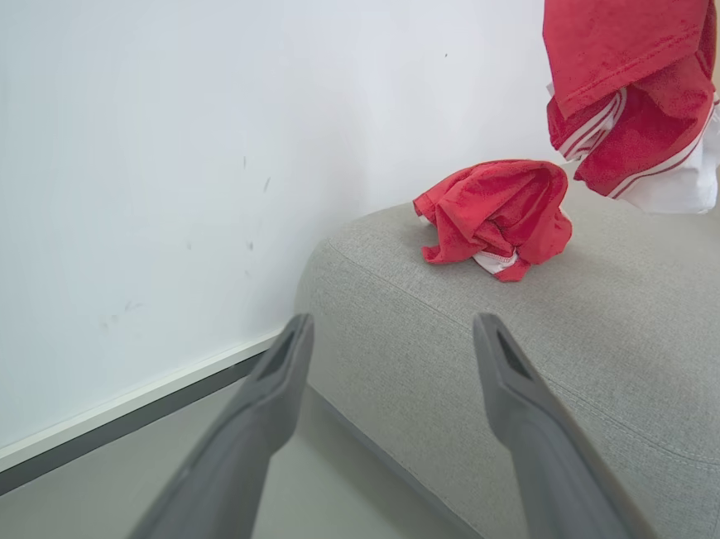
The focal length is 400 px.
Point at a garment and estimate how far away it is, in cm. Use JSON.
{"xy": [491, 207], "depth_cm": 41.2}
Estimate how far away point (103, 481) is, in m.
0.520
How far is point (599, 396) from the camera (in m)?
0.358
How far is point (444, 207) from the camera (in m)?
0.428
